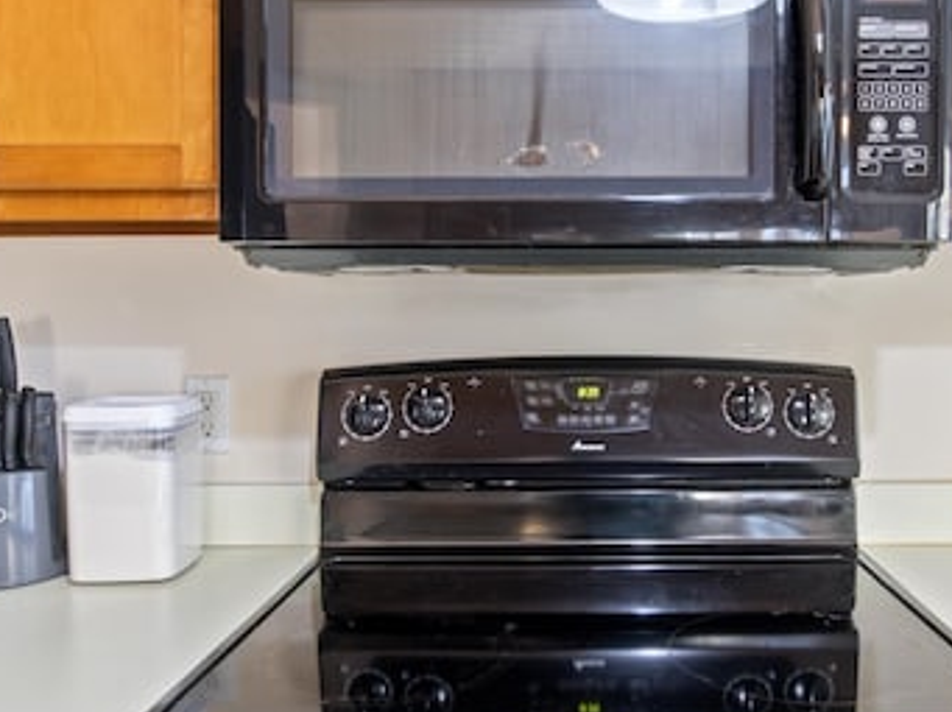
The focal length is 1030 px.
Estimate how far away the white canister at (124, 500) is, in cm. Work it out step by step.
Endpoints: (132, 395), (132, 583)
Real size ≈ 22.7 cm
Apparent size = 583 - 395 = 188 px
Distance from the camera = focal length × real size / apparent size = 1030 × 22.7 / 188 = 124.4 cm
